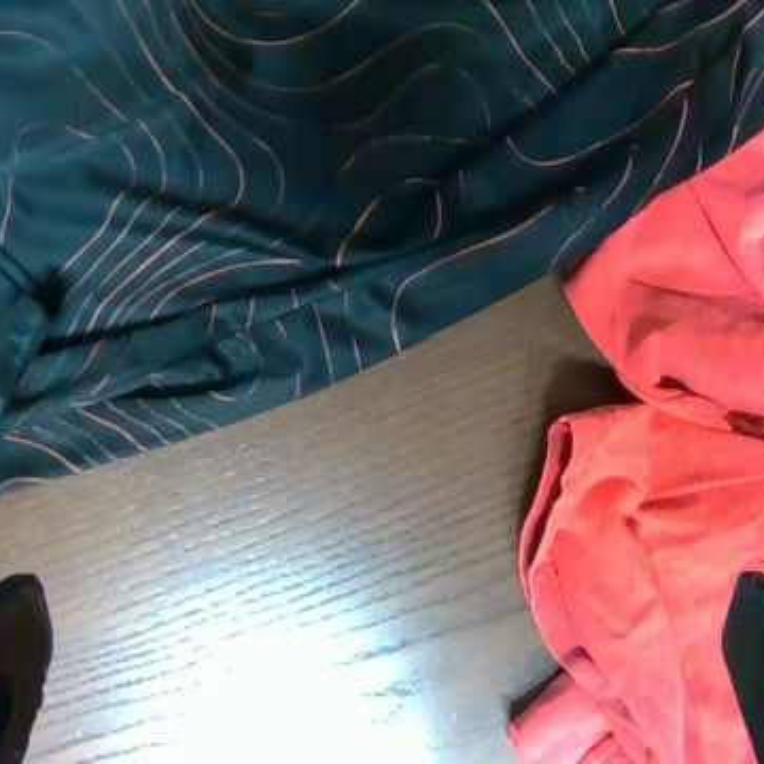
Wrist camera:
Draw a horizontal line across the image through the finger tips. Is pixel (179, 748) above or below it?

Below.

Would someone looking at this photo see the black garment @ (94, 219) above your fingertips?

Yes.

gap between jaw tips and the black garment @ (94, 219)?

Approx. 21.8 centimetres.

